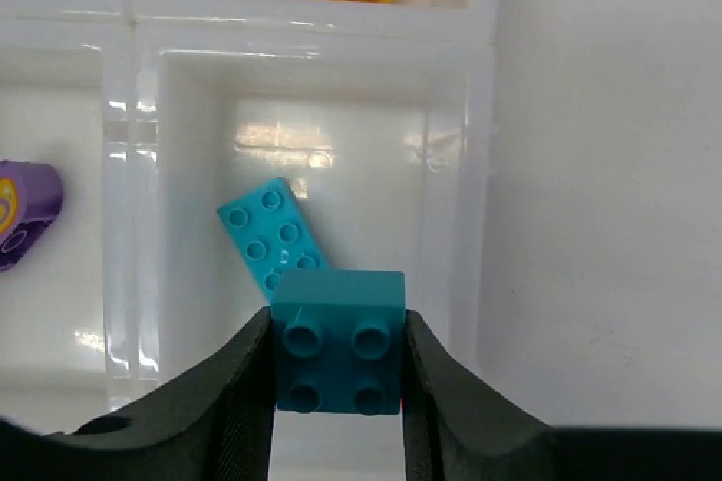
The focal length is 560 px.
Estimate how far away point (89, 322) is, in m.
0.273
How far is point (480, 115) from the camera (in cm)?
19.2
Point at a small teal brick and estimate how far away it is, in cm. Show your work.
Position in the image: (339, 319)
Edges: (335, 413), (339, 271)
Apparent size = √((339 − 335)² + (413 − 271)²) = 142 px
Physical size ≈ 3.5 cm
Depth = focal length × physical size / apparent size = 560 × 3.5 / 142 = 13.8 cm
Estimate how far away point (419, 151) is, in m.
0.266
